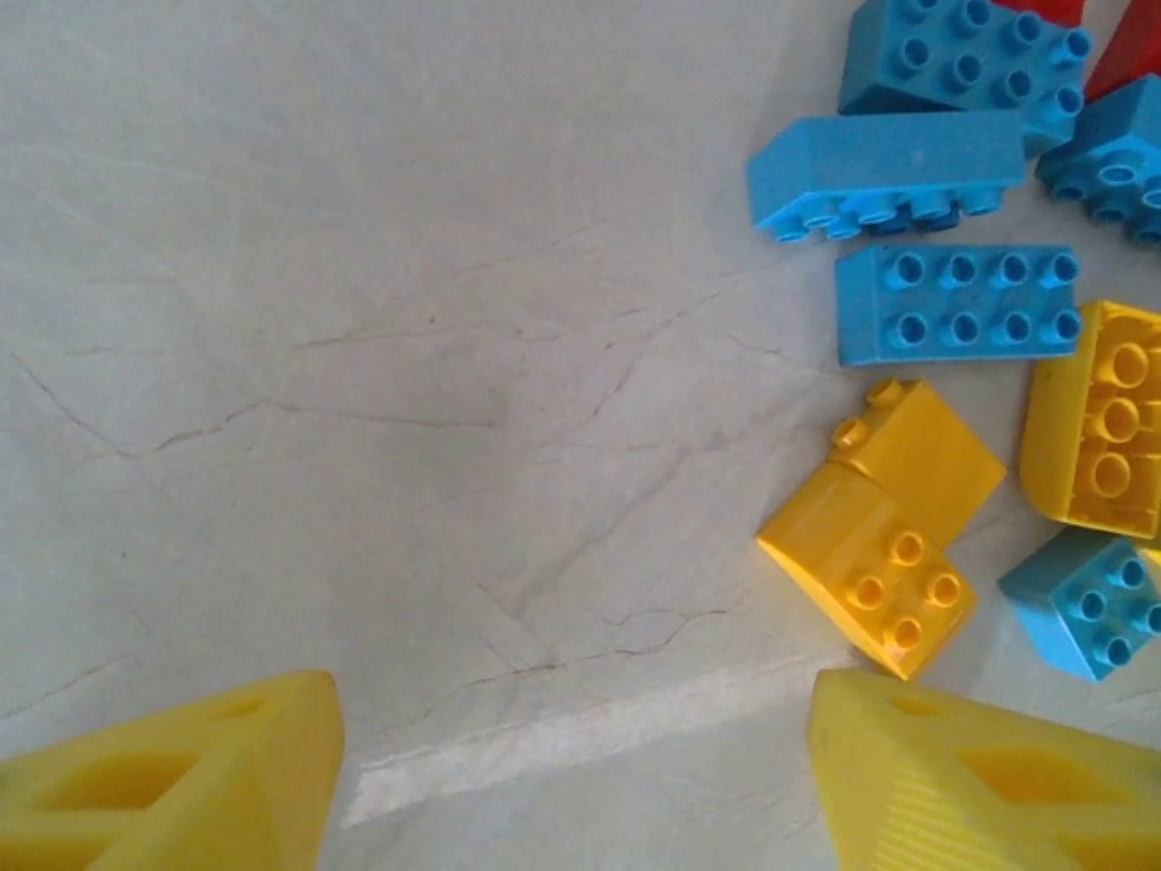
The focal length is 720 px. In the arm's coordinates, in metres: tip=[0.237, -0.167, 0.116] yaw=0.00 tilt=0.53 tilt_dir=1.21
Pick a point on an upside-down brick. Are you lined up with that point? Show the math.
Upside-down brick: at (1098, 445)
Going straight down, the gripper lands at: (497, 584)
Error right in the picture ~ 0.170 m
Error up in the picture ~ 0.036 m
Picture right, in the arm's axes = (cos(yaw), sin(yaw)) = (cos(0.00), sin(0.00)) = (1.000, 0.000)
Picture up, in the arm's axes = (-sin(yaw), cos(yaw)) = (0.000, 1.000)
Move = error right * picture right + error up * picture up = 0.170 * (1.000, 0.000) + 0.036 * (0.000, 1.000) = (0.170, 0.036) m
Target = tip + move = (0.237, -0.167) + (0.170, 0.036) = (0.407, -0.131) m
Distance to move = sqrt(0.170**2 + 0.036**2) = 0.174 m
Lined up (within 0.02 m)? 0.174 >= 0.02, so no
